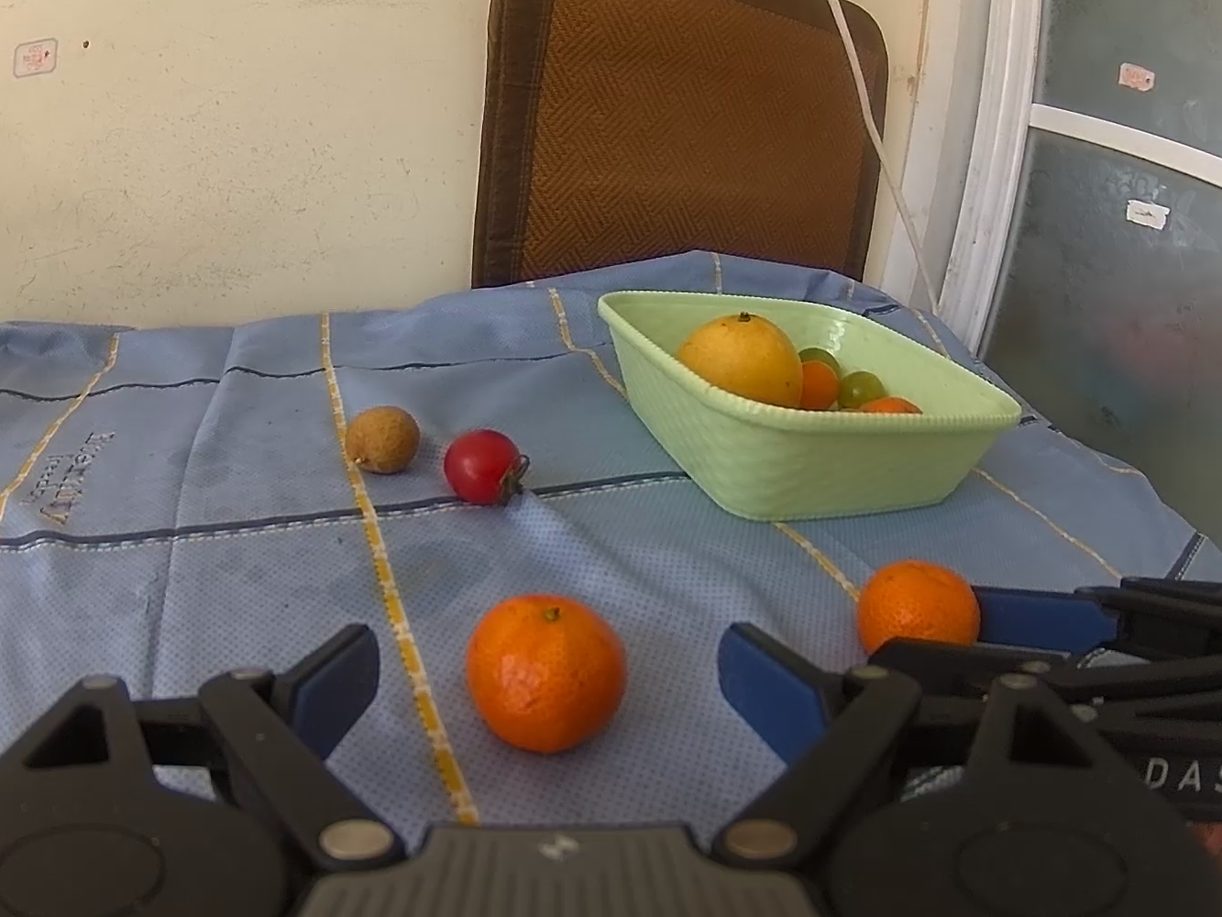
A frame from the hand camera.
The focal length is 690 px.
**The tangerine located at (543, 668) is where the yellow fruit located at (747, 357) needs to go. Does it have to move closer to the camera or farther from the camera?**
closer

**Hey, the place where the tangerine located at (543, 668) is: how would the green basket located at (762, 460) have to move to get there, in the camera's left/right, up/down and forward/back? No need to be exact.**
left 0.08 m, down 0.05 m, back 0.09 m

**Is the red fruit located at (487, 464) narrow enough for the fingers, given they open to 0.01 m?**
no

